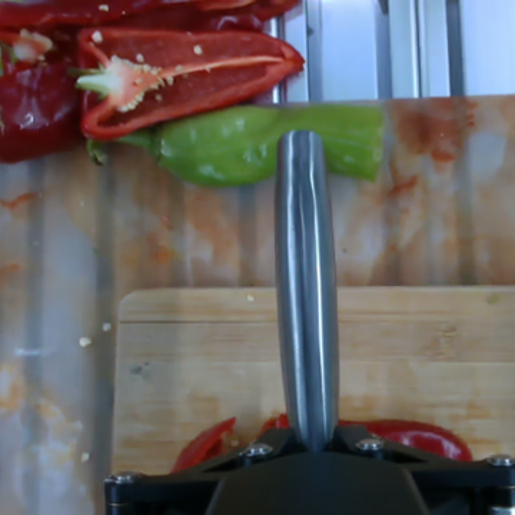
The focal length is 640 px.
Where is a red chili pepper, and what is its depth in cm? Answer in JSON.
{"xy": [17, 109], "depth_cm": 33.4}
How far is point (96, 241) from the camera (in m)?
0.366
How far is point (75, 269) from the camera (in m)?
0.365
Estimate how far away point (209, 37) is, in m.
0.350
